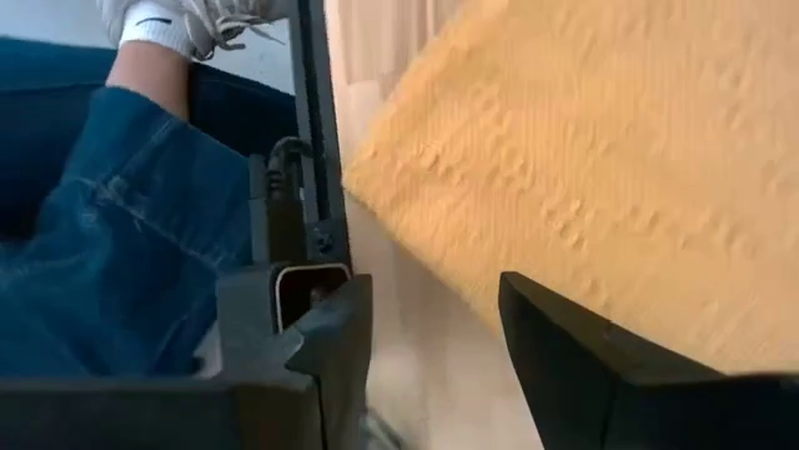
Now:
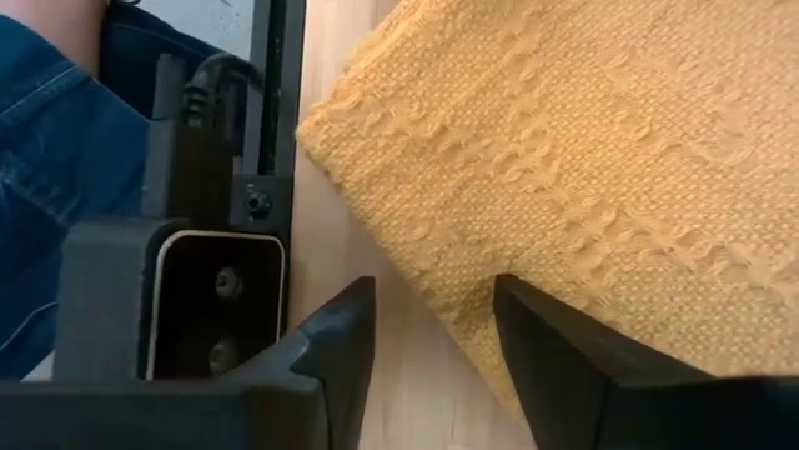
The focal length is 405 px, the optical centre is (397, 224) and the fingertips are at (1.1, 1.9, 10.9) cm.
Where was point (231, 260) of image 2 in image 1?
[317, 282]
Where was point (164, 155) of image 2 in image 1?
[263, 219]
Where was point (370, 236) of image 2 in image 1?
[407, 249]
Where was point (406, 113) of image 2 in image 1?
[408, 153]
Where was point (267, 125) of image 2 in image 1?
[319, 180]
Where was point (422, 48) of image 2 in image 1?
[416, 107]
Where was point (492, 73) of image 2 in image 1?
[468, 116]
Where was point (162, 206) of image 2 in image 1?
[267, 255]
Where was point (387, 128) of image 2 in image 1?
[397, 165]
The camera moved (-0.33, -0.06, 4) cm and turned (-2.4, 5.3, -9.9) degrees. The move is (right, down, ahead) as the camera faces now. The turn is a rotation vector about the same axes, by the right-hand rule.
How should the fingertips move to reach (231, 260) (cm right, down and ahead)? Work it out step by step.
Match in image 1: (317, 282)
Lens distortion: small
Corrected for the turn = (317, 282) rotated by (2.4, -5.3, 9.9) degrees = (270, 248)
Shift in x = 270 − 231 = 39 px
Pixels from centre = 270 − 397 = -127 px
Depth = (focal length × move right − pixels from centre × move ahead) ÷ shift = (405 × (-0.33) − (-127) × 4) ÷ 39 = (-133.65 − (-508)) ÷ 39 = 374.35 ÷ 39 = 9.6 cm
Right of the camera = (x − centre x) × depth ÷ focal length = (231 − 397) × 9.6 ÷ 405 = -3.9 cm
Down from the camera = (y − centre y) × depth ÷ focal length = (260 − 224) × 9.6 ÷ 405 = 0.9 cm
From the fingertips = (right, down, depth) − fingertips = (-3.9, 0.9, 9.6) − (1.1, 1.9, 10.9) = (-5.0, -1.0, -1.3) cm
Would the fingertips close on that exact spot? maybe
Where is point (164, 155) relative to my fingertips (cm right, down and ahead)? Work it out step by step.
Match in image 1: (263, 219)
Lens distortion: small
Corrected for the turn = (263, 219) rotated by (2.4, -5.3, 9.9) degrees = (224, 174)
Shift in x = 224 − 164 = 60 px
Pixels from centre = 224 − 397 = -173 px
Depth = (focal length × move right − pixels from centre × move ahead) ÷ shift = (405 × (-0.33) − (-173) × 4) ÷ 60 = (-133.65 − (-692)) ÷ 60 = 558.35 ÷ 60 = 9.3 cm
Right of the camera = (x − centre x) × depth ÷ focal length = (164 − 397) × 9.3 ÷ 405 = -5.4 cm
Down from the camera = (y − centre y) × depth ÷ focal length = (155 − 224) × 9.3 ÷ 405 = -1.6 cm
From the fingertips = (right, down, depth) − fingertips = (-5.4, -1.6, 9.3) − (1.1, 1.9, 10.9) = (-6.5, -3.5, -1.6) cm
Would the fingertips close on that exact spot? no
